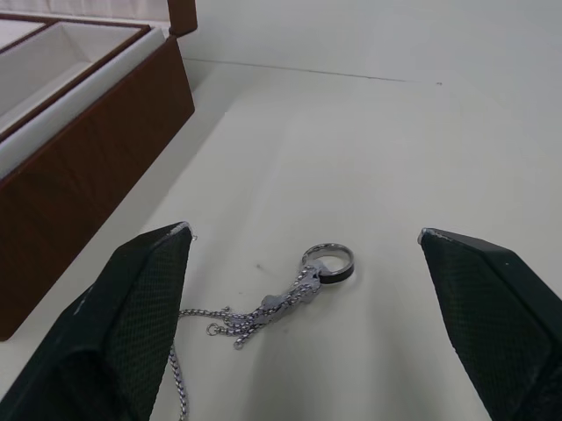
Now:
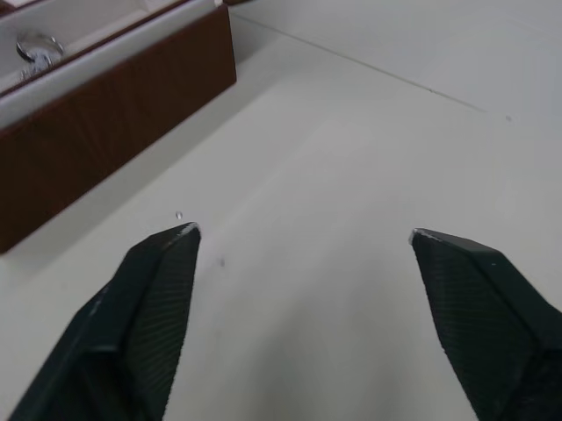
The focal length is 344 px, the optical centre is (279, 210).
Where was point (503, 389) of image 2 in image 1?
on the gripper
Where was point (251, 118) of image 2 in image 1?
[225, 136]
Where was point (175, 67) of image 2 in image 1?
[143, 100]
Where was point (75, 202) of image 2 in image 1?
[74, 259]
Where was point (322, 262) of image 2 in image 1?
[353, 233]
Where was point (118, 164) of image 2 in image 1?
[109, 209]
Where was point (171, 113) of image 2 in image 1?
[147, 148]
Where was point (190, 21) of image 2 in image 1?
[147, 54]
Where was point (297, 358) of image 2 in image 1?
[373, 321]
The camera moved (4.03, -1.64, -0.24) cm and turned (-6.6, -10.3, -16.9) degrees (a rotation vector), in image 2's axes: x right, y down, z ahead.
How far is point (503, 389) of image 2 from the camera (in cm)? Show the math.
In image 1: it moves with the camera, so can't triangulate
Estimated depth ≈ 6.4 cm
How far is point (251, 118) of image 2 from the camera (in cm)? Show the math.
In image 1: (225, 136)
Lens distortion: small
Without the rotation = (225, 136) rotated by (6.6, 10.3, 16.9) degrees = (316, 91)
Parallax in x = 316 - 251 = 65 px
Pixels from centre = 316 - 279 = 37 px
Depth = (focal length × move right - pixels from centre × move ahead) / parallax = (344 × 4.03 - 37 × (-0.24)) / 65 = (1386.32 - (-8.88)) / 65 = 1395.2 / 65 = 21.5 cm
